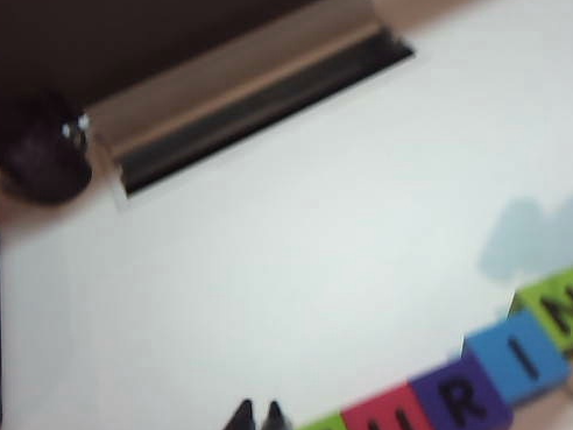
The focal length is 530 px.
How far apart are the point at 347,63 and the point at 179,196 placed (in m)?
0.257

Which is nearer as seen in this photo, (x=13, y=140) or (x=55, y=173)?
(x=13, y=140)

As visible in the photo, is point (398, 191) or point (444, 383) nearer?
point (444, 383)

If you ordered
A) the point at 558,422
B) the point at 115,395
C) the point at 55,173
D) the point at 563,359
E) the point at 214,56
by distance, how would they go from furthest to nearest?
the point at 214,56
the point at 55,173
the point at 115,395
the point at 558,422
the point at 563,359

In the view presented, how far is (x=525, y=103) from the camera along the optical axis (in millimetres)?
542

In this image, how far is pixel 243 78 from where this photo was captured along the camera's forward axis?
0.650m

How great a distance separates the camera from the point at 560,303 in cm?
36.6

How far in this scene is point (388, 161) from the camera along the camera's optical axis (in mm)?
537

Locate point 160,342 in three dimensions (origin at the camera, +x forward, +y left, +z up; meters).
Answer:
(0.478, 0.112, -0.113)

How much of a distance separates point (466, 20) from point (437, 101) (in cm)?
14.0

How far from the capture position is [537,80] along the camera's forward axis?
55.5cm

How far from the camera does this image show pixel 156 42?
59.4cm

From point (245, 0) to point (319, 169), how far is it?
0.219 m

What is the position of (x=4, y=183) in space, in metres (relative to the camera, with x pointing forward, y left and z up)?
(0.642, 0.332, 0.037)

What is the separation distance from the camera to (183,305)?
0.494 meters

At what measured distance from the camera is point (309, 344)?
1.460 feet

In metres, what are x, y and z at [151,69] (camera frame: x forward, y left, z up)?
(0.615, 0.154, 0.167)

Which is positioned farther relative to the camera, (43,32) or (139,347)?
(43,32)

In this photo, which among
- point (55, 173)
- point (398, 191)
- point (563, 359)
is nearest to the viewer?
point (563, 359)

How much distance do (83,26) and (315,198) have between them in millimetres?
292

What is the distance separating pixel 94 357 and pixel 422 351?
28.7 centimetres

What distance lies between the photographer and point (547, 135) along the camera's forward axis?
0.512 metres

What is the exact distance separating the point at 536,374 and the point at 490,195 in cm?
19.1
